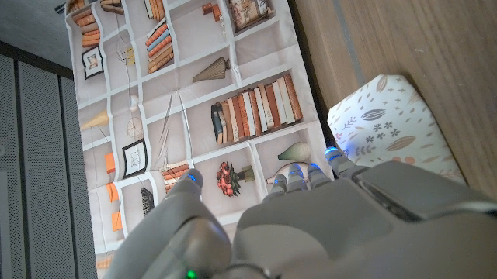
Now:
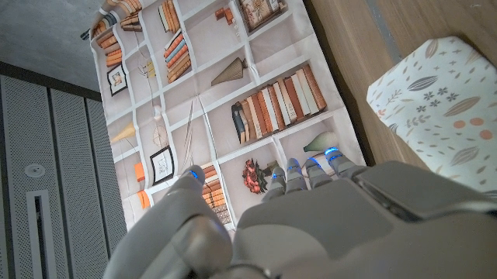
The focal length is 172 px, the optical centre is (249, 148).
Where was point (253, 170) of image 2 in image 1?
[227, 172]
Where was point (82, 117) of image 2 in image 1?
[54, 96]
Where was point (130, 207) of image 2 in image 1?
[97, 199]
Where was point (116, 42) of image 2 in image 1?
[94, 21]
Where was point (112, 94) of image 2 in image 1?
[86, 77]
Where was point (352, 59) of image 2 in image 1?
[328, 75]
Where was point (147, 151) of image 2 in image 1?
[120, 142]
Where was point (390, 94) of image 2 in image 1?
[346, 120]
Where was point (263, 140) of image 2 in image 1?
[239, 144]
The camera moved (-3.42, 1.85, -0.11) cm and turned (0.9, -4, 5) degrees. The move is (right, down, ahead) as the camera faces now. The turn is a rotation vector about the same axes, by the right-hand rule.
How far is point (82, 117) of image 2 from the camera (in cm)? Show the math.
Same point in image 1: (54, 96)
Lens distortion: small
With the camera's turn undone = (54, 96) rotated by (-0.9, 4, -5) degrees = (77, 118)
Disparity in x = 77 - 82 = -5 px, too small to triangulate
Depth by eye ~ 126.7 cm
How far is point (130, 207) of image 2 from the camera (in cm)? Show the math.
Same point in image 1: (97, 199)
Lens distortion: small
With the camera's turn undone = (97, 199) rotated by (-0.9, 4, -5) degrees = (121, 211)
Disparity in x = 121 - 130 = -9 px, too small to triangulate
Depth by eye ~ 64.6 cm
